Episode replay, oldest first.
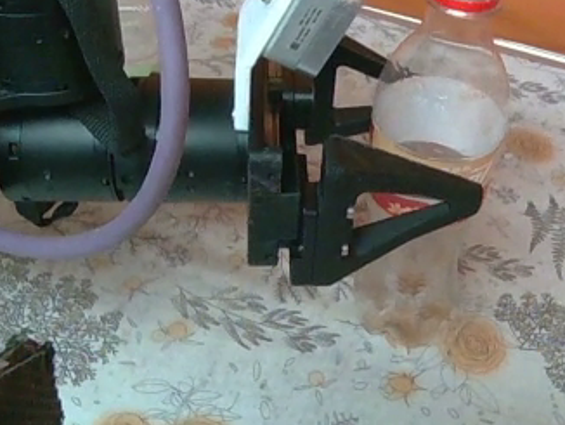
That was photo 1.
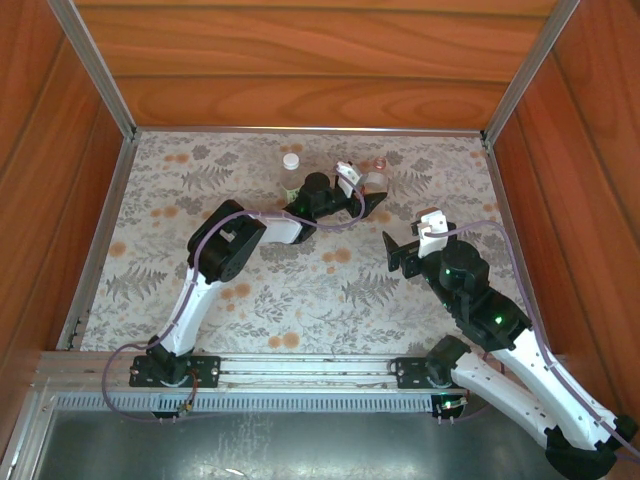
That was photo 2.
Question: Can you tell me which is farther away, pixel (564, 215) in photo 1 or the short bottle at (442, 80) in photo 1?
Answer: Pixel (564, 215) in photo 1

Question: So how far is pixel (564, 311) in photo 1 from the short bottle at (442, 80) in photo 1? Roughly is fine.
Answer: Roughly 22 cm

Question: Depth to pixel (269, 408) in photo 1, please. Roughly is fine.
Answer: Roughly 39 cm

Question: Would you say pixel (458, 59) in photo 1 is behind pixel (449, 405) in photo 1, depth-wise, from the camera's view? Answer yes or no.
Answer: No

